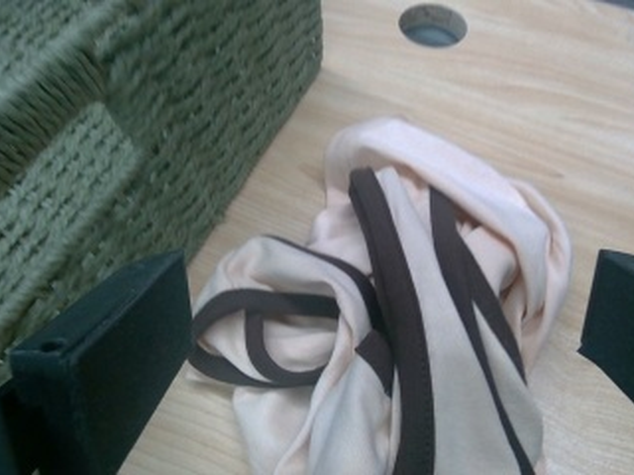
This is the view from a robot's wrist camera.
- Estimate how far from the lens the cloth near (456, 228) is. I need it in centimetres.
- 16 cm
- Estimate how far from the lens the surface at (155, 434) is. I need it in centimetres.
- 19 cm
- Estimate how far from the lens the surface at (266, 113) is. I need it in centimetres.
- 24 cm
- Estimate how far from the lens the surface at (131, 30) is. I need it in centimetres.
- 14 cm
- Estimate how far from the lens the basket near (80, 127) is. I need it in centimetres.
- 14 cm
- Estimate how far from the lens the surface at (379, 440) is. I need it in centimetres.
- 12 cm
